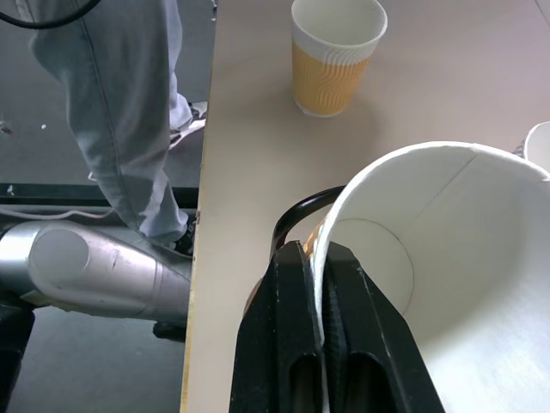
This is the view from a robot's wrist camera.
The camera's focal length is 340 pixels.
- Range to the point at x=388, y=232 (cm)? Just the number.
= 14.1
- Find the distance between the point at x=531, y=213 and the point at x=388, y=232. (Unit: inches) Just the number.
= 2.2
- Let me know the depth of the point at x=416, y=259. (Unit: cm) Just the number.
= 14.0
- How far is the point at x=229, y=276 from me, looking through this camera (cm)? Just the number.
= 24.6
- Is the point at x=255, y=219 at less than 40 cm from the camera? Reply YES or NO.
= YES.
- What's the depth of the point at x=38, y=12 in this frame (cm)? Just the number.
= 42.0
